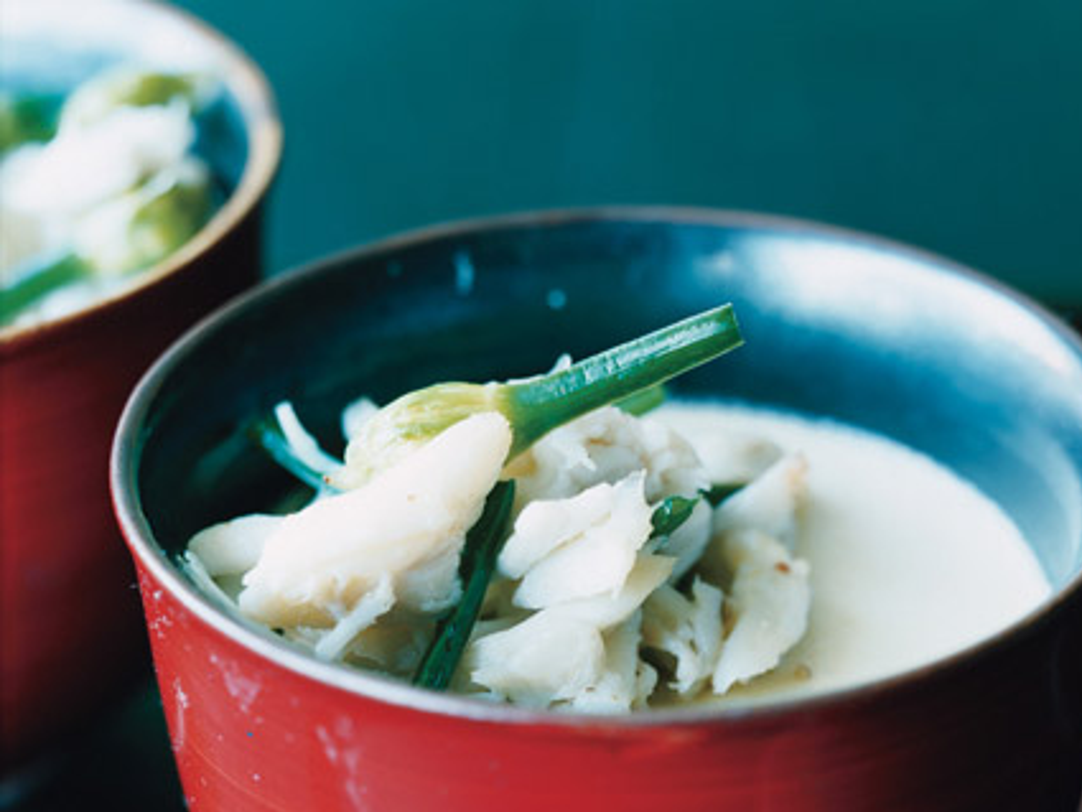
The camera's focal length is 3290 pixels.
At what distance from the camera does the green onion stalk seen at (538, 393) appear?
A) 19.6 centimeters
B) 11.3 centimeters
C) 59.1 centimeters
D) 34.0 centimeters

D) 34.0 centimeters

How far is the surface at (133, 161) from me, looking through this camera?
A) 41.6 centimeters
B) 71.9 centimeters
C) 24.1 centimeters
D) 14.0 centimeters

A) 41.6 centimeters

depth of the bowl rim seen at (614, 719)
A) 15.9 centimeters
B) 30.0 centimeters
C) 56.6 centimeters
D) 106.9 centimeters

B) 30.0 centimeters

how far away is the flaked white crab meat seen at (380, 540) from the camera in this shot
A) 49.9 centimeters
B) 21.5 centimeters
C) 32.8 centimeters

C) 32.8 centimeters

